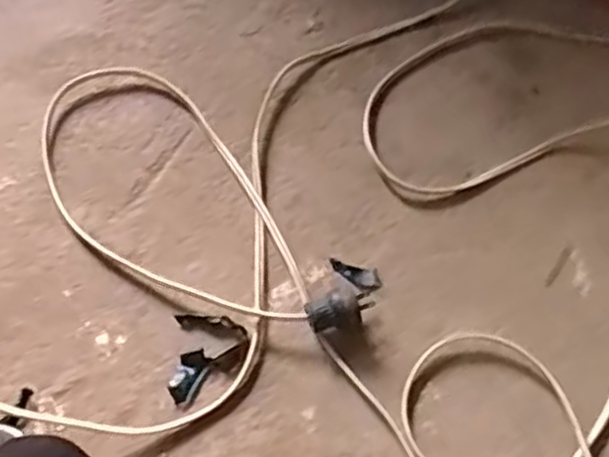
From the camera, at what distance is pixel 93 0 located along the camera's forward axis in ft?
2.567

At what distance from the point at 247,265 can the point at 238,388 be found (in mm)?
107

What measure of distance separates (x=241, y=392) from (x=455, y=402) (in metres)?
0.175

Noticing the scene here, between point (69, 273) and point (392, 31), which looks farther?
point (392, 31)

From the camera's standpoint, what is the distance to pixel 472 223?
679 millimetres

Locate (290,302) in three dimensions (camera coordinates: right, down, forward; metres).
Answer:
(-0.012, 0.065, 0.659)

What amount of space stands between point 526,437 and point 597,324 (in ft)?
0.371

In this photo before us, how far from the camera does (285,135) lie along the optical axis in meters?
0.720

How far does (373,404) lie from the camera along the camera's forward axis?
0.617 meters

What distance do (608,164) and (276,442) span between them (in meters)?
0.383

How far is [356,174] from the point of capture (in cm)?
70.2

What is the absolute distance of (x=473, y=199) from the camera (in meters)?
0.687

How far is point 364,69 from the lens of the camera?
2.434 ft

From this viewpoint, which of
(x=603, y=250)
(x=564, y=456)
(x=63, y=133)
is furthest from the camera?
(x=63, y=133)

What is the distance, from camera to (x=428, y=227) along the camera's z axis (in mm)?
682

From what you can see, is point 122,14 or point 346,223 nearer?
point 346,223

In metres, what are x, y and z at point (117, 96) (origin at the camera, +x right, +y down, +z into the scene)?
(-0.186, -0.131, 0.747)

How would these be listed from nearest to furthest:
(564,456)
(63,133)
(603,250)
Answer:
(564,456) → (603,250) → (63,133)

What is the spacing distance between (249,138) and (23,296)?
25.2 centimetres

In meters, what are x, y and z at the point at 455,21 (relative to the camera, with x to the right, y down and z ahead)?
(0.147, -0.202, 0.741)

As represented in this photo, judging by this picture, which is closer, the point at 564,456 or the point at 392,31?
the point at 564,456

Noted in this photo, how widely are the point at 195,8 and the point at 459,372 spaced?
1.485 feet

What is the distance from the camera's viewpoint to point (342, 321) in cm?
63.6
